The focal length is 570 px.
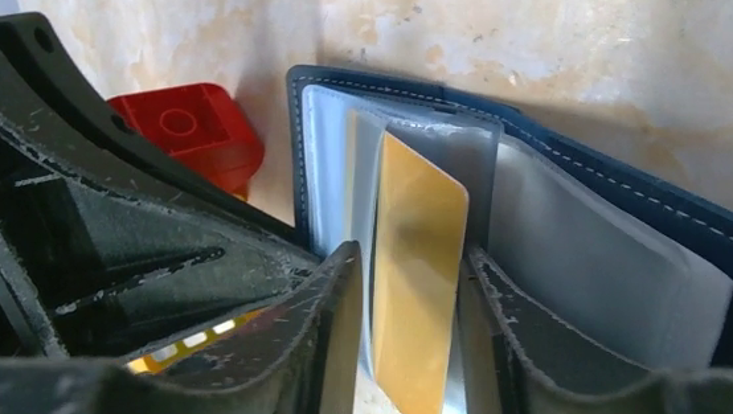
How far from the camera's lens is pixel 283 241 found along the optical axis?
0.191 meters

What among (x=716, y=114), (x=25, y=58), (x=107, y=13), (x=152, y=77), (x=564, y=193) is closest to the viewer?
(x=716, y=114)

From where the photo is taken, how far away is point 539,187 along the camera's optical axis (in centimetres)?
12.2

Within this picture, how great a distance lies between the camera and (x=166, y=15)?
288mm

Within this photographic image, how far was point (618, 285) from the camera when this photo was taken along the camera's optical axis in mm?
110

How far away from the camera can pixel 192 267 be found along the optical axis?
18.1 cm

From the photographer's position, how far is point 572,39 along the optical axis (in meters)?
0.115

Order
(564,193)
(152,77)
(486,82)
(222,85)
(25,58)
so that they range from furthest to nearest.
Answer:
(152,77) → (222,85) → (25,58) → (486,82) → (564,193)

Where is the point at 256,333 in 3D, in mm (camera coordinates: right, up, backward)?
(-16, -19, -90)

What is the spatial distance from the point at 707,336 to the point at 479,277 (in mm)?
43

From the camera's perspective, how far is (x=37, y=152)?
0.494ft

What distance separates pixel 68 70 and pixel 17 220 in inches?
1.96

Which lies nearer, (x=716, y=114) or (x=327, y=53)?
(x=716, y=114)

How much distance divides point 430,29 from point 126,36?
0.853 feet

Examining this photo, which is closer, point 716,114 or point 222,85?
point 716,114

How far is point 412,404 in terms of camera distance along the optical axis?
0.546 ft

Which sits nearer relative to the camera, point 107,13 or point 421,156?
point 421,156

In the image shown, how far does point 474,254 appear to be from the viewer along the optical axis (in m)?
0.128

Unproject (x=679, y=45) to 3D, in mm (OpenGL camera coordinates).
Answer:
(57, 30, -98)

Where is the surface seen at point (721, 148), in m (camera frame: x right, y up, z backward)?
(0.065, 0.010, -0.097)

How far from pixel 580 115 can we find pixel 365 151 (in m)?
0.060

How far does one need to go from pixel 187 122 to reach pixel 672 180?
0.182 meters

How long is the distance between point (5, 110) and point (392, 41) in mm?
99
